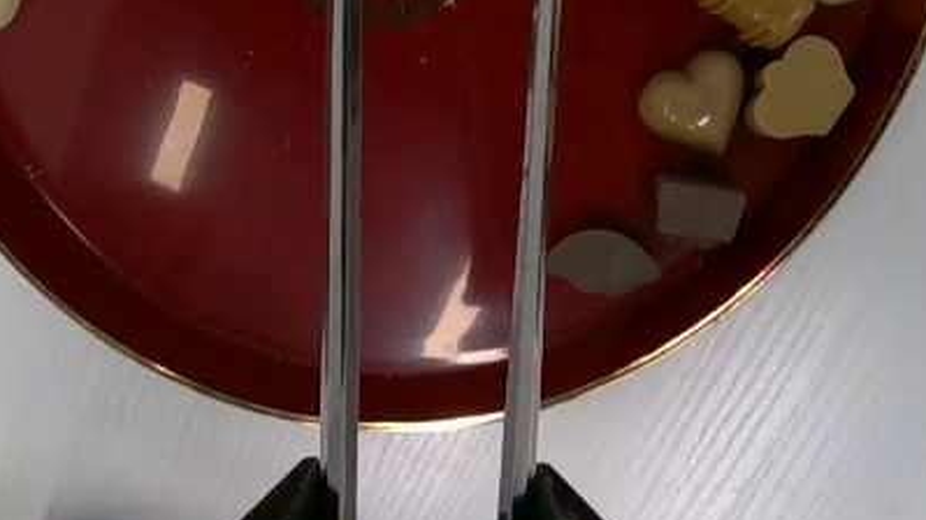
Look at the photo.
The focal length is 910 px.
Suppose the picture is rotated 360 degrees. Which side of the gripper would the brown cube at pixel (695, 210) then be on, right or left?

Right

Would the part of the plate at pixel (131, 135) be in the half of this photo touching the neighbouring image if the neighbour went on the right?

No

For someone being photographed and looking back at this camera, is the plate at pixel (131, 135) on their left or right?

Right

